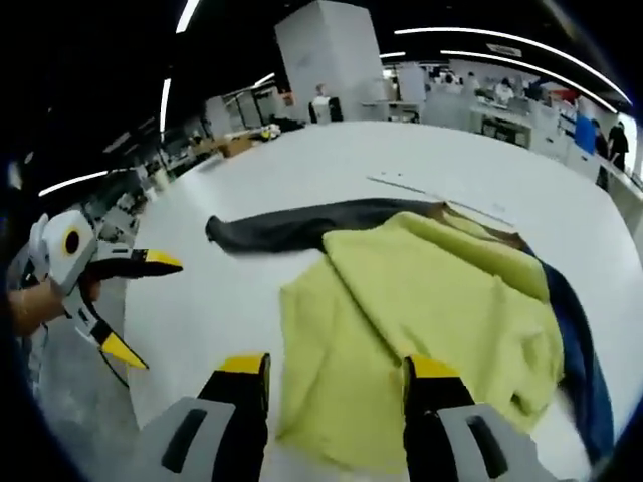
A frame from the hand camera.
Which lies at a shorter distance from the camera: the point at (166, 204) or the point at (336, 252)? the point at (336, 252)
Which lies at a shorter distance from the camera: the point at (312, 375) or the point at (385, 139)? the point at (312, 375)
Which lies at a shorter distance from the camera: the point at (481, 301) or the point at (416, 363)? the point at (416, 363)
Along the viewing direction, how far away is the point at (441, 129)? 669 mm
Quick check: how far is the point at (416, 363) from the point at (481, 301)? 130 mm
